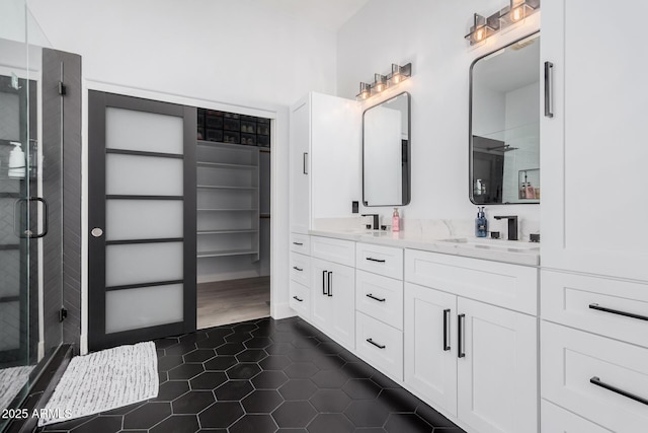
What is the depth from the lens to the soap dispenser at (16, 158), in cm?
198.8
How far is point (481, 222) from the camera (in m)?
2.078
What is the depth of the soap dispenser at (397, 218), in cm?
273.6
